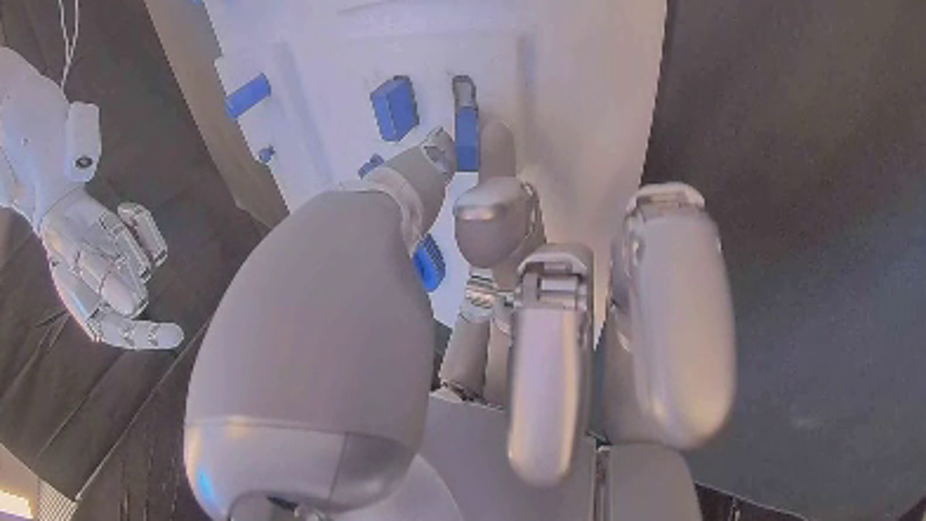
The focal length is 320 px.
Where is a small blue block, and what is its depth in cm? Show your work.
Position in the image: (397, 111)
Edge pixels: (375, 114), (415, 103)
Size in pixels = √((415 - 375)² + (114 - 103)²) = 41 px
True size ≈ 2.1 cm
Distance from the camera = focal length × true size / size in pixels = 320 × 2.1 / 41 = 16.4 cm
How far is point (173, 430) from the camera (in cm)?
75.7
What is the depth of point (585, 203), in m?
0.14
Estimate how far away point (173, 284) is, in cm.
102.9
